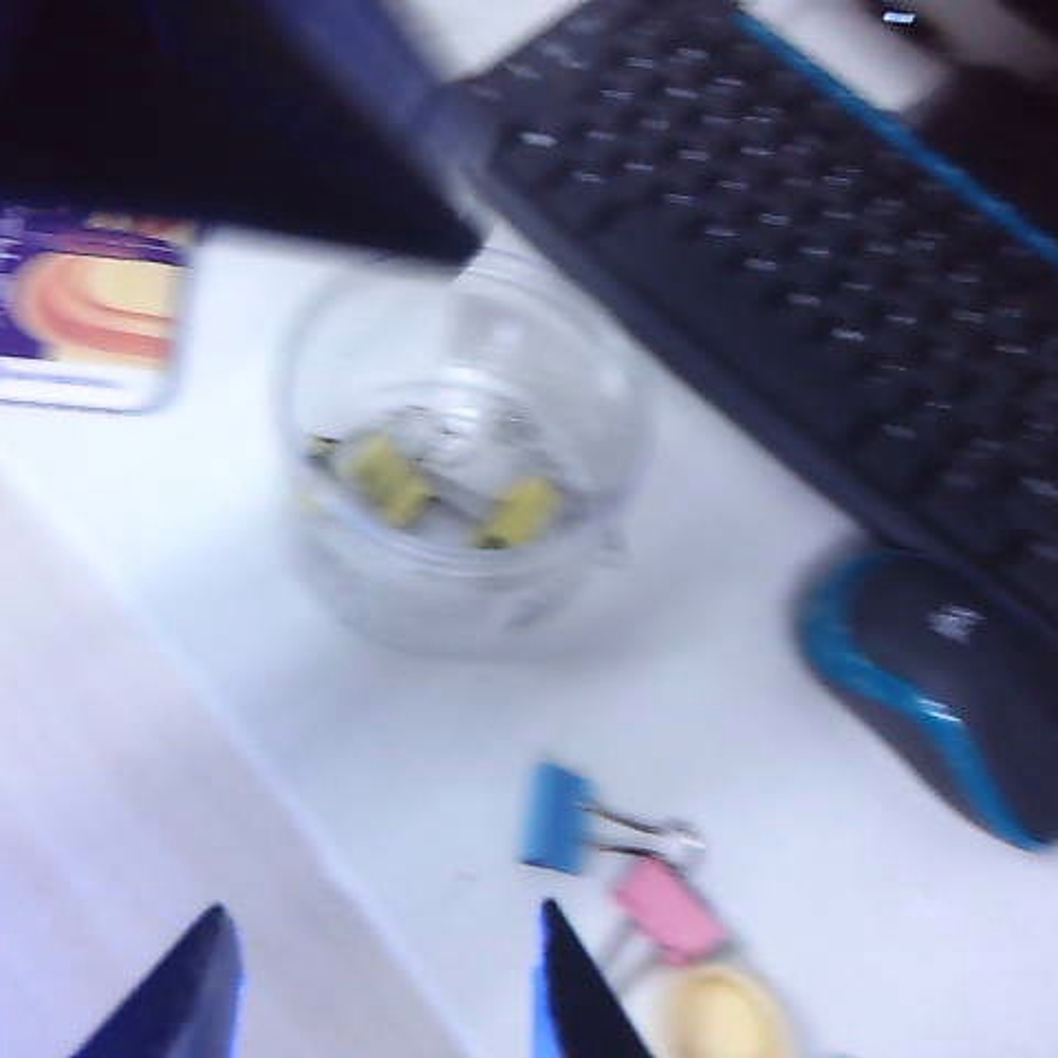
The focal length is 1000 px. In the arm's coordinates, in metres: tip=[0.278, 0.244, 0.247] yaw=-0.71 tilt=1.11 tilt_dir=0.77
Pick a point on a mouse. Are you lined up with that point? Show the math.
Mouse: at (948, 671)
Going straight down, the gripper lands at: (325, 1051)
Offset right in the picture ≈ 0.158 m
Offset up in the picture ≈ 0.097 m
Picture right, in the arm's axes = (cos(yaw), sin(yaw)) = (cos(-0.71), sin(-0.71)) = (0.758, -0.652)
Picture up, in the arm's axes = (-sin(yaw), cos(yaw)) = (0.652, 0.758)
Move = offset right * picture right + offset up * picture up = 0.158 * (0.758, -0.652) + 0.097 * (0.652, 0.758) = (0.183, -0.029) m
Goal = tip + move = (0.278, 0.244) + (0.183, -0.029) = (0.461, 0.215) m
Length of the move = sqrt(0.183^2 + (-0.029)^2) = 0.185 m
Lined up (within 0.02 m)? 0.185 >= 0.02, so no
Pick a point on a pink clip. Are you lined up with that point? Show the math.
Pink clip: at (668, 913)
Going straight down, the gripper lands at: (325, 1051)
Offset right in the picture ≈ 0.085 m
Offset up in the picture ≈ 0.035 m
Picture right, in the arm's axes = (cos(yaw), sin(yaw)) = (cos(-0.71), sin(-0.71)) = (0.758, -0.652)
Picture up, in the arm's axes = (-sin(yaw), cos(yaw)) = (0.652, 0.758)
Move = offset right * picture right + offset up * picture up = 0.085 * (0.758, -0.652) + 0.035 * (0.652, 0.758) = (0.087, -0.029) m
Goal = tip + move = (0.278, 0.244) + (0.087, -0.029) = (0.365, 0.215) m
Length of the move = sqrt(0.087^2 + (-0.029)^2) = 0.092 m
Lined up (within 0.02 m)? 0.092 >= 0.02, so no
